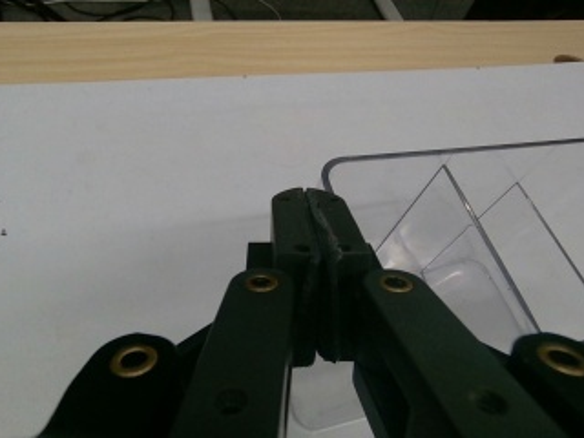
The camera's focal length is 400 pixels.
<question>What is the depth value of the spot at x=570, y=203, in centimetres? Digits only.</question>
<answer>26.8</answer>
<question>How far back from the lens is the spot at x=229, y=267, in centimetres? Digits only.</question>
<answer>19.9</answer>
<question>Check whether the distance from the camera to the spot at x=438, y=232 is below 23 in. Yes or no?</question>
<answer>yes</answer>
